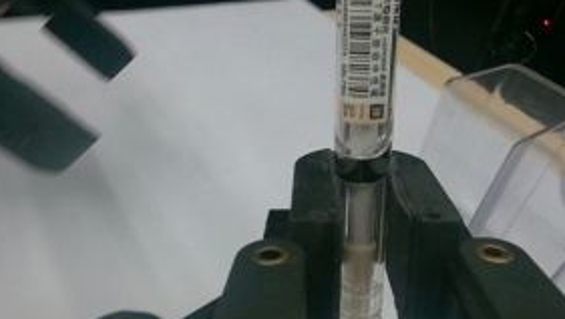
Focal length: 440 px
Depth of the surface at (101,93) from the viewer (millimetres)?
roughly 335 mm
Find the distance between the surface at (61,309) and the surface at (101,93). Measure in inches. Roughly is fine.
roughly 7 in
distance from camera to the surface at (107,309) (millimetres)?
roughly 203 mm
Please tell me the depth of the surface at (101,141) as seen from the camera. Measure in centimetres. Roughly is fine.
roughly 29 cm
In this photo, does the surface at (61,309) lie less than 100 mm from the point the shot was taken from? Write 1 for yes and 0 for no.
0
